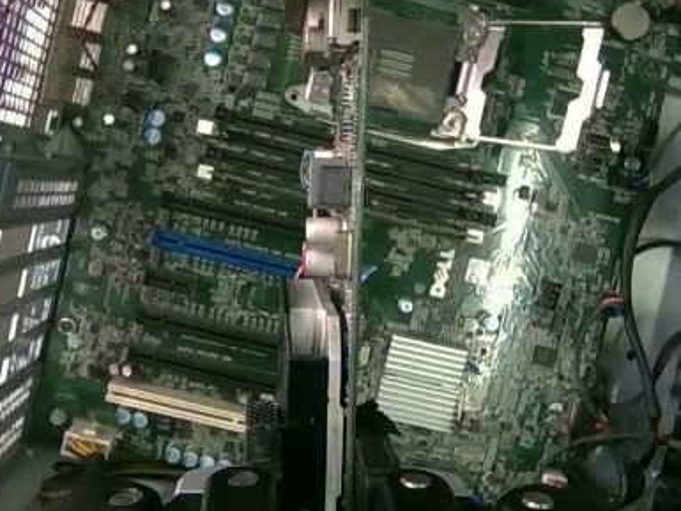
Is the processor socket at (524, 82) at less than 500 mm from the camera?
yes
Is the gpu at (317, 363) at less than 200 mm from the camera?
yes
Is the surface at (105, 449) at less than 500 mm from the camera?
yes
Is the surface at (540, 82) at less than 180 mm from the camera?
no
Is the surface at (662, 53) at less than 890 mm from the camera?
yes
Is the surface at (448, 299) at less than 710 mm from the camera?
yes
